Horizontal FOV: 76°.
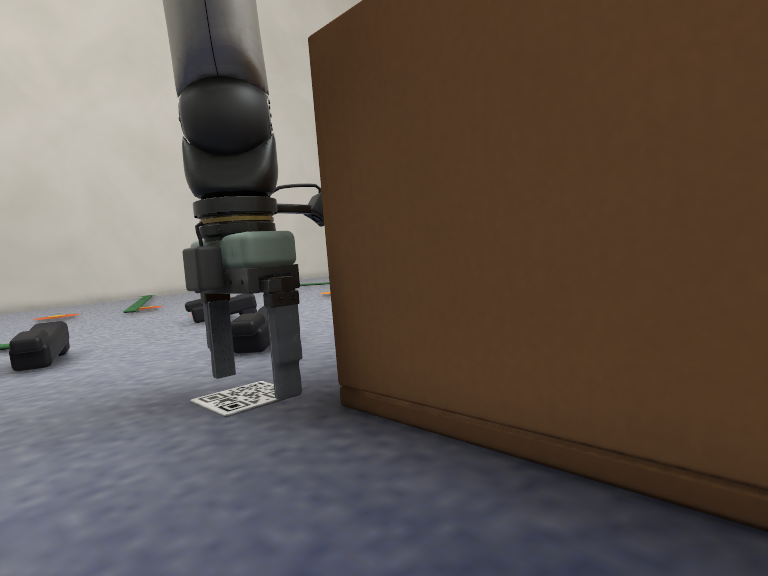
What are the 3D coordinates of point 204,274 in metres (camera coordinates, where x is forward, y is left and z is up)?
(0.390, 0.143, 0.011)

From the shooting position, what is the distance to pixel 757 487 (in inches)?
7.80

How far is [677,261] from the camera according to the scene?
21.0cm

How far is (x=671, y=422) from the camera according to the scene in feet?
0.717

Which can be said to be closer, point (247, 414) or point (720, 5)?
point (720, 5)

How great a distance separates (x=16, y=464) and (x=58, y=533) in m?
0.133

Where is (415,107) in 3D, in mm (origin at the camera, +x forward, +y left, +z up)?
(310, -20, 114)

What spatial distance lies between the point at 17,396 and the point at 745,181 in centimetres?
66.3

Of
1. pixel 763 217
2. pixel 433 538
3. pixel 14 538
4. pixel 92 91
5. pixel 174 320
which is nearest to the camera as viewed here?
pixel 763 217

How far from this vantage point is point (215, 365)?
1.540 ft

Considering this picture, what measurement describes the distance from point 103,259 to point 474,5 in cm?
230.3

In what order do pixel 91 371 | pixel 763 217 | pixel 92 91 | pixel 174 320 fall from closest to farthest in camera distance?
pixel 763 217 < pixel 91 371 < pixel 174 320 < pixel 92 91

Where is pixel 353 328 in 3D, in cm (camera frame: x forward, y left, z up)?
(38.2, 2.4, -3.2)

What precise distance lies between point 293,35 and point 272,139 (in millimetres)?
2784

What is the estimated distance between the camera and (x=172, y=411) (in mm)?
433

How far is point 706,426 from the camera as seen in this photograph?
20.8 cm

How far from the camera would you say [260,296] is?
175.8 centimetres

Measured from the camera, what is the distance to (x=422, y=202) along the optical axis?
314 millimetres

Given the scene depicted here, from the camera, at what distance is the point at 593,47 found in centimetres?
22.6

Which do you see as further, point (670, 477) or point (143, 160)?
point (143, 160)

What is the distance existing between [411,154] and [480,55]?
0.072 meters

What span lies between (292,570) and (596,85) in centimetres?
25.1

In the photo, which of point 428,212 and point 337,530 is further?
point 428,212
